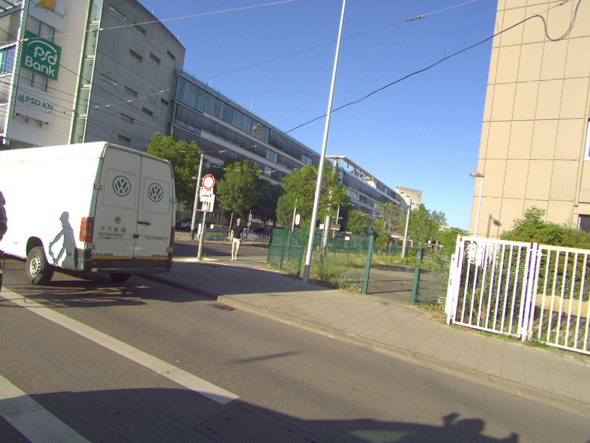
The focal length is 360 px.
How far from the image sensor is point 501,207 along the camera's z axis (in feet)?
74.9

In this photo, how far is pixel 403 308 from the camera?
31.3 feet

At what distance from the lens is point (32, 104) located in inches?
1509

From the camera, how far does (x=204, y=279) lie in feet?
31.1

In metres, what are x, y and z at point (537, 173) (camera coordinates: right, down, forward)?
(14.36, -2.72, 22.07)

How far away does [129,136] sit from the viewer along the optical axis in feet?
144

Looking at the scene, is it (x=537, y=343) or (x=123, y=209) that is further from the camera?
(x=537, y=343)

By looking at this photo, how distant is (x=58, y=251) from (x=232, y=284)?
415 cm

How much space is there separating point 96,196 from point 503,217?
76.4 ft

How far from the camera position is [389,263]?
95.5 ft

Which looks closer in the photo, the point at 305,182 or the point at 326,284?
the point at 326,284

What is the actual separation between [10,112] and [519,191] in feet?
151

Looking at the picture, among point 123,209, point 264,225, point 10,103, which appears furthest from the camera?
point 264,225

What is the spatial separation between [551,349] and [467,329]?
58.7 inches

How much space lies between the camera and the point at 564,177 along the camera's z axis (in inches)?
844

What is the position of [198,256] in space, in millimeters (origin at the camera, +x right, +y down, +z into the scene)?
(-4494, 1580, 16745)

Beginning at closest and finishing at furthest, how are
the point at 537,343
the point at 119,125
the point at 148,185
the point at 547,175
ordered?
the point at 148,185 < the point at 537,343 < the point at 547,175 < the point at 119,125

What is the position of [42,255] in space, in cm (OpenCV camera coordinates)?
(-451, 58, 637)

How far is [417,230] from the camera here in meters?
43.3

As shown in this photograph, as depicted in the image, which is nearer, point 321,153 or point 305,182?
point 321,153

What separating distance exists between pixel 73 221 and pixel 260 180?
2124 inches

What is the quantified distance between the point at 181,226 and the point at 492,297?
23.1 feet

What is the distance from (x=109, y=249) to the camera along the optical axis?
5635 millimetres
